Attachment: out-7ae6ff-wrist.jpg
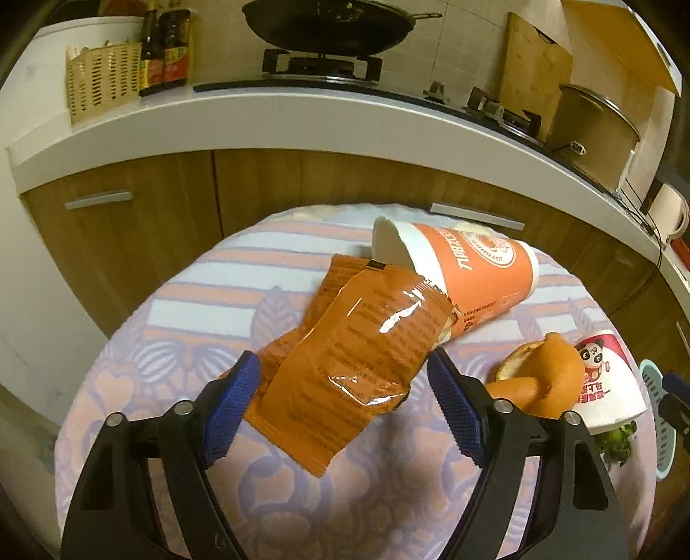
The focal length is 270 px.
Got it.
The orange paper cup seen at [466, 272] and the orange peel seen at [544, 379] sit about 7.7 cm from each other.
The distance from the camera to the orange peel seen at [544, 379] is 10.7 cm.
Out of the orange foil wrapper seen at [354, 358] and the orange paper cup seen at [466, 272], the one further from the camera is the orange paper cup.
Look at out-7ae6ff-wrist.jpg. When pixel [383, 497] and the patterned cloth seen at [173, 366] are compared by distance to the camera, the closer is pixel [383, 497].
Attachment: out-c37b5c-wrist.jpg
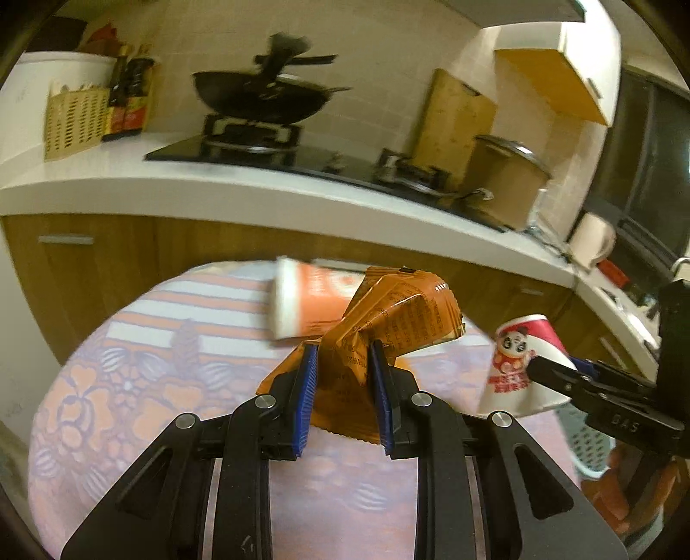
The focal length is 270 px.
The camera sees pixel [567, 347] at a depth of 61.6 cm.
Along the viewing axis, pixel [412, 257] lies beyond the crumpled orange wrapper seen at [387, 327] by 29.0 cm.
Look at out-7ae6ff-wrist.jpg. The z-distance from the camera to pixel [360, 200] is 26.3 cm.
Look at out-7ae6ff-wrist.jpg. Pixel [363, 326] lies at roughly 11.0 cm from the camera.
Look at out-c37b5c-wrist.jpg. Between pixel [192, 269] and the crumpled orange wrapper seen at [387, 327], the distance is 28.5 cm.
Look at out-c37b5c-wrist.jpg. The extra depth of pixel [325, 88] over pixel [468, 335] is 5.4 cm.
